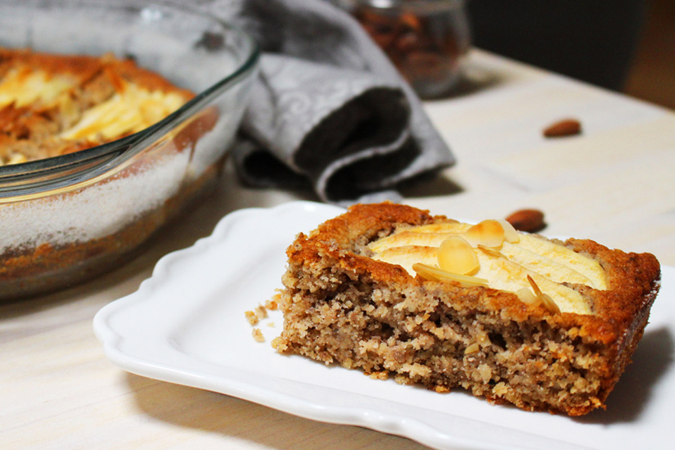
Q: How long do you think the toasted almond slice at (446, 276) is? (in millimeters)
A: about 18 mm
